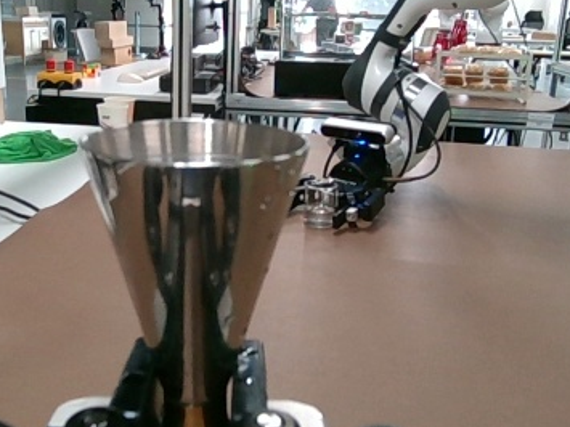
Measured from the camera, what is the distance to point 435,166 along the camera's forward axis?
1.263m

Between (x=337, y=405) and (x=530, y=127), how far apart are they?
1.776m

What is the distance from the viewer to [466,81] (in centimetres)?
228.3

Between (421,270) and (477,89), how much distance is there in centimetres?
167.0

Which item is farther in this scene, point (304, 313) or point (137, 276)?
point (304, 313)

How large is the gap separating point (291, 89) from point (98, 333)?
5.379 ft

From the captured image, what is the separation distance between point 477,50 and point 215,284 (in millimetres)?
2335

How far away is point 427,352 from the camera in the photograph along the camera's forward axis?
0.592 meters

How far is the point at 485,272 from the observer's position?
2.548 feet

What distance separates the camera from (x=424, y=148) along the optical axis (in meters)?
0.907

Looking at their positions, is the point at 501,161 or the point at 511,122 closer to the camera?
the point at 501,161

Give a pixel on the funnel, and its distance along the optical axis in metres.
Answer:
(198, 238), 0.109 metres

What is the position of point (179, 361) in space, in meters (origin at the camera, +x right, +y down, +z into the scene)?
(-0.021, 0.030, 0.126)

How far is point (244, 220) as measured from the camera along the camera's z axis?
0.110m

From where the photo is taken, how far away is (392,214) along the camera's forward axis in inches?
38.14

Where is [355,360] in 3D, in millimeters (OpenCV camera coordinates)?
(61, 129, 569)

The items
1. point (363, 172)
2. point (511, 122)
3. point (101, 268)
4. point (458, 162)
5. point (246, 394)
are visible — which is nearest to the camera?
point (246, 394)

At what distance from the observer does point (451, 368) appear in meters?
0.568
